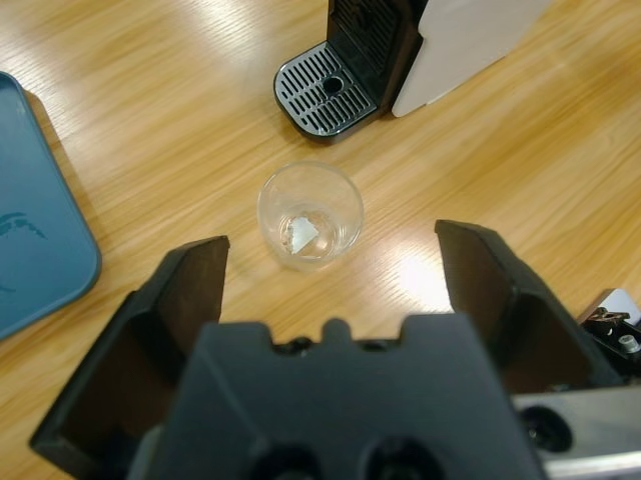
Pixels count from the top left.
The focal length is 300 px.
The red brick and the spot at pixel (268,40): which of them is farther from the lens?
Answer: not in this picture
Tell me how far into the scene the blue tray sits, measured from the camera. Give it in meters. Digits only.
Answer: 0.252
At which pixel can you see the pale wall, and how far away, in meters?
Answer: pale wall not found
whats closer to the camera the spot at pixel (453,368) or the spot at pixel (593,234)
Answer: spot at pixel (453,368)
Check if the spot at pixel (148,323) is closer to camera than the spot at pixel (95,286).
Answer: yes
